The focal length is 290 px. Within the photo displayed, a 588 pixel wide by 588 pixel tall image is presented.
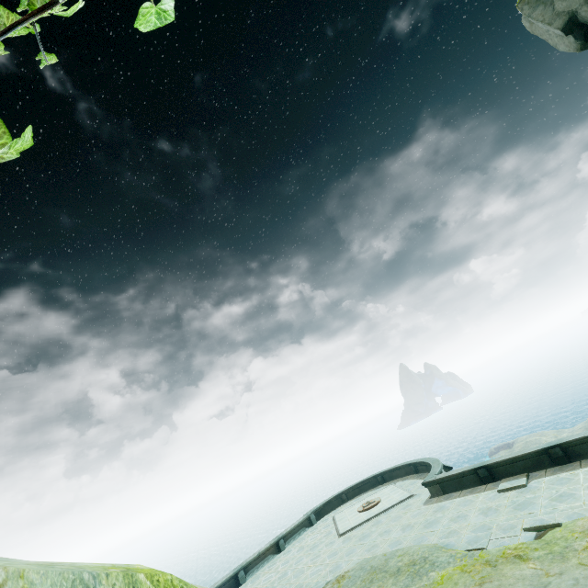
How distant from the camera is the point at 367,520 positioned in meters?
19.2

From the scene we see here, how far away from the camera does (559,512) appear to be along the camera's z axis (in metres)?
10.5

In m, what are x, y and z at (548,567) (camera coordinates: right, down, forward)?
(6.65, 7.15, 7.70)

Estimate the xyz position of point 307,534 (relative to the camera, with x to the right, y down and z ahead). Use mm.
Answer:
(1036, 18680, 22859)

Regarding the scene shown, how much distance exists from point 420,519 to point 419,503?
2.60 meters

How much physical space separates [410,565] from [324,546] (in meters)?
10.1

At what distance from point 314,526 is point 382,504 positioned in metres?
6.87

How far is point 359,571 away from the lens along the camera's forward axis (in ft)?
40.9

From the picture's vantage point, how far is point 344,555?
52.2 ft

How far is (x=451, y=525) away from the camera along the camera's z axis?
535 inches

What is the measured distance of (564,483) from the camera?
12.4 m

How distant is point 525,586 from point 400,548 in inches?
308

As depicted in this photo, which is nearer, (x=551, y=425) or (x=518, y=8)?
(x=518, y=8)

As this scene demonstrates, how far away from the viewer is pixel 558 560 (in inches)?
304

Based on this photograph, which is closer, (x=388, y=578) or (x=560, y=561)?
(x=560, y=561)

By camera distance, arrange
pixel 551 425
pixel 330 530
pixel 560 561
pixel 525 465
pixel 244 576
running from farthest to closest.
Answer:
pixel 551 425 → pixel 330 530 → pixel 244 576 → pixel 525 465 → pixel 560 561

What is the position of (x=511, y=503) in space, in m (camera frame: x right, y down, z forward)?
(9.51, 9.19, 12.87)

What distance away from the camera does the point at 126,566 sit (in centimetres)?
414

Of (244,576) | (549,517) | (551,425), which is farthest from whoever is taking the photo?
(551,425)

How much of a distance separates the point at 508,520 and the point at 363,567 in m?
6.29

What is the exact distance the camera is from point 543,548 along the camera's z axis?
8469mm

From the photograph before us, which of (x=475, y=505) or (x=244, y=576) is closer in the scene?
(x=475, y=505)

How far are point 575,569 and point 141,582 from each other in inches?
395
